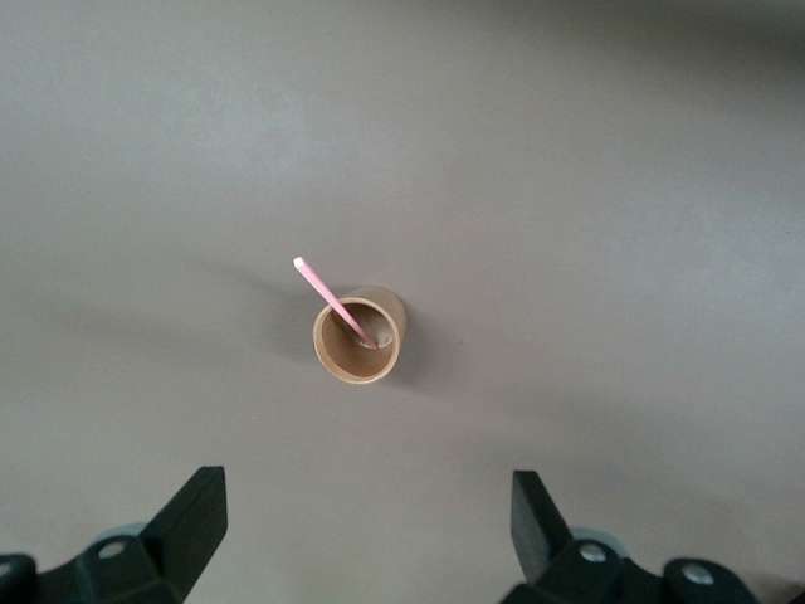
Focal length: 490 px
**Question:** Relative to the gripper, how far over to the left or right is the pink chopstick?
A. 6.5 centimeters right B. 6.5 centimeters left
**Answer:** B

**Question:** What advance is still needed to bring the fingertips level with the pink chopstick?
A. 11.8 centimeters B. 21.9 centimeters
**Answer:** B

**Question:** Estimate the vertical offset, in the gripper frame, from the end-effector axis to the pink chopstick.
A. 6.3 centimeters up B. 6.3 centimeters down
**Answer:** A

